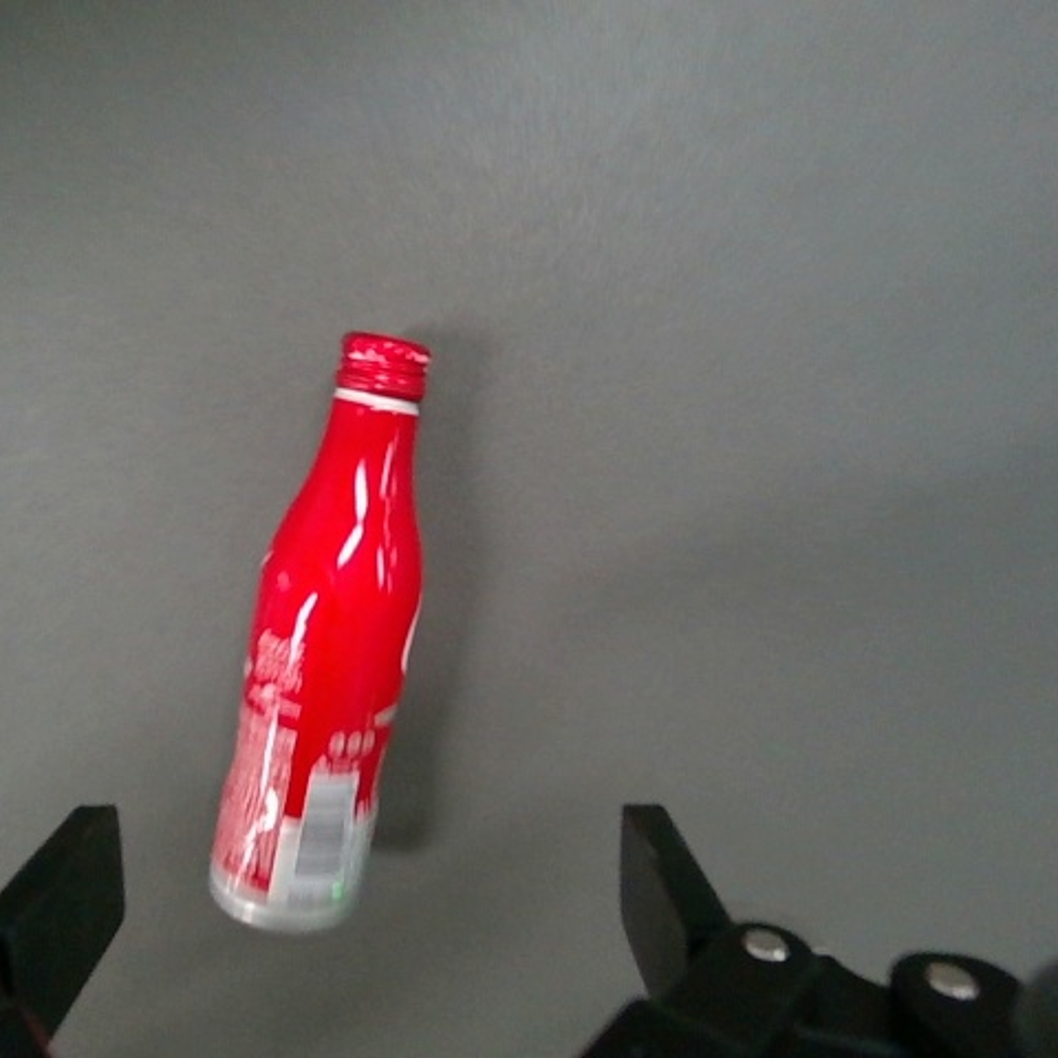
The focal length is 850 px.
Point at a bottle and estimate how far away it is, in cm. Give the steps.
Location: (329, 662)
Opposite edges: (278, 932), (386, 335)
Size in the image = √((386 − 278)² + (932 − 335)²) = 607 px
True size ≈ 17.4 cm
Depth = focal length × true size / size in the image = 850 × 17.4 / 607 = 24.4 cm
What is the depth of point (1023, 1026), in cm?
8.2
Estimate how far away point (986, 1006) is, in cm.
8.4
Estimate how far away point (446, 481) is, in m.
0.282
